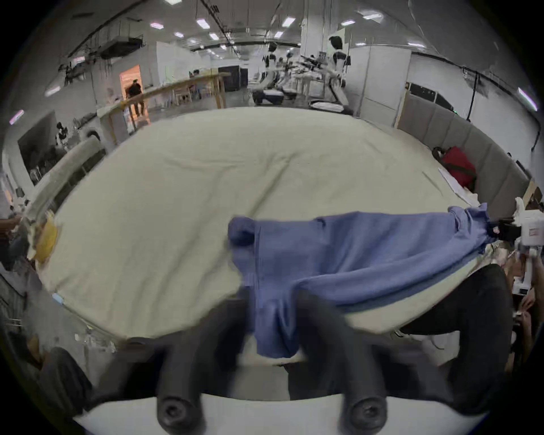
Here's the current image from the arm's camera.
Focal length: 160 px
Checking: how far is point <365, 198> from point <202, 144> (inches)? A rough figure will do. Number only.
19
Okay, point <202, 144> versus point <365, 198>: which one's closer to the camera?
point <365, 198>
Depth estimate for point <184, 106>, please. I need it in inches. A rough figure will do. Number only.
169
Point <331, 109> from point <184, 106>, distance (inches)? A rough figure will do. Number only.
206
